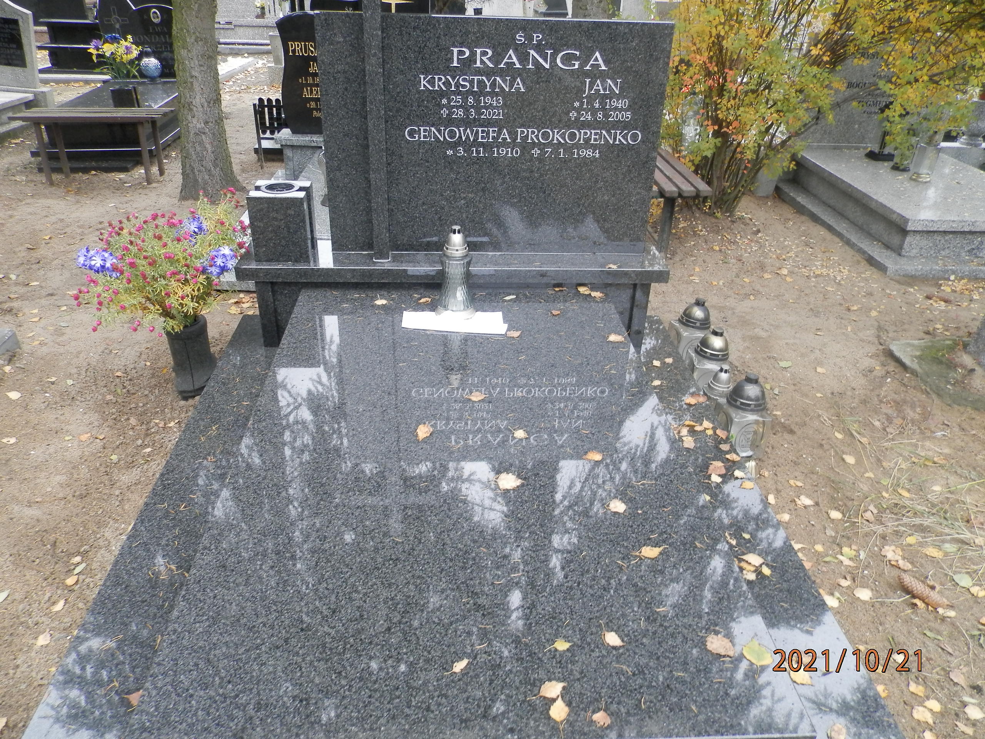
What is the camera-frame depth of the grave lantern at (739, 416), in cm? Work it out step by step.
Opposite edges: (737, 382), (759, 457)
Actual span across the line of sight ≈ 26.5 cm
Span in pixels = √((759 − 737)² + (457 − 382)²) = 78 px
Focal length ≈ 710 px
Distance = focal length × actual span ÷ span in pixels = 710 × 26.5 ÷ 78 = 241.2 cm
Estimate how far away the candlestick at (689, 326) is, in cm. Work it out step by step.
Opposite edges: (701, 298), (686, 362)
Actual span across the line of sight ≈ 27.3 cm
Span in pixels = √((701 − 686)² + (362 − 298)²) = 66 px
Distance = focal length × actual span ÷ span in pixels = 710 × 27.3 ÷ 66 = 293.7 cm
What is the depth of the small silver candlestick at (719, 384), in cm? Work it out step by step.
Opposite edges: (730, 367), (707, 396)
Actual span across the line of sight ≈ 12.7 cm
Span in pixels = √((730 − 707)² + (396 − 367)²) = 37 px
Distance = focal length × actual span ÷ span in pixels = 710 × 12.7 ÷ 37 = 243.7 cm
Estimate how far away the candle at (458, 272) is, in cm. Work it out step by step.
Opposite edges: (459, 225), (449, 314)
Actual span across the line of sight ≈ 29.5 cm
Span in pixels = √((459 − 449)² + (314 − 225)²) = 90 px
Distance = focal length × actual span ÷ span in pixels = 710 × 29.5 ÷ 90 = 232.7 cm
